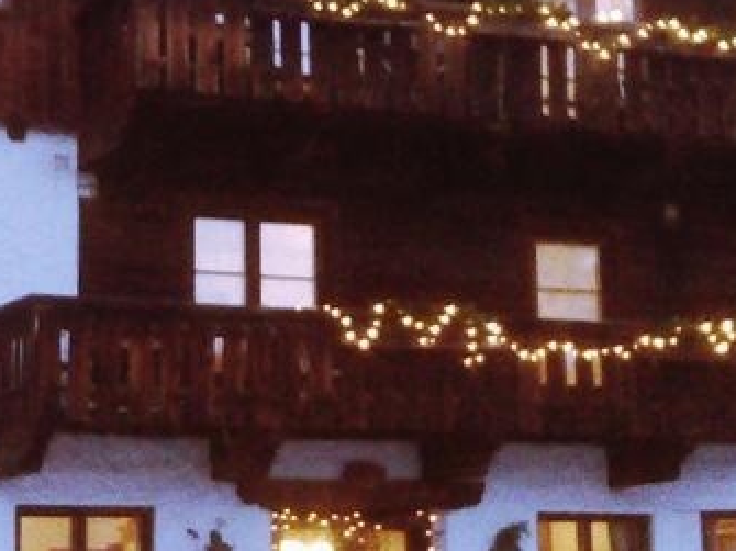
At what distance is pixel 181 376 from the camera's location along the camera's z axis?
18.1m

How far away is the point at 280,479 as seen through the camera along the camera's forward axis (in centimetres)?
1985

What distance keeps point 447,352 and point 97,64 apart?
13.5 ft

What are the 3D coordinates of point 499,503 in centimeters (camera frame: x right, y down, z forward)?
(126, 220, 2082)

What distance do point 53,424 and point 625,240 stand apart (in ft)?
23.8

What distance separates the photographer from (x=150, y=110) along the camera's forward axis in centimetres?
1857

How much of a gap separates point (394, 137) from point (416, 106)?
774 millimetres

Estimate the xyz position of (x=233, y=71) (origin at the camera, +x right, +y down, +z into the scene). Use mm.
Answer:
(-1180, -1802, 18716)

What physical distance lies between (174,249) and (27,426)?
2805 millimetres

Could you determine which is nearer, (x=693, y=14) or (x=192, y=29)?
(x=192, y=29)

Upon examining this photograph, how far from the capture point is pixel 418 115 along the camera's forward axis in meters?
19.4

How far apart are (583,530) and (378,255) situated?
3372mm

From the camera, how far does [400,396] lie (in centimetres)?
1917

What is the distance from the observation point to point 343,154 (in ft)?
67.2

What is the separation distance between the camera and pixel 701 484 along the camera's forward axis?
2167 centimetres

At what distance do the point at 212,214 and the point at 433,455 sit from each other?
309 cm

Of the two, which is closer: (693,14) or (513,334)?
(513,334)

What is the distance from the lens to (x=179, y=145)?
19.6 metres

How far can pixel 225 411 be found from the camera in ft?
59.9

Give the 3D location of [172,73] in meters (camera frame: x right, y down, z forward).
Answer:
(-1.69, -1.75, 18.33)
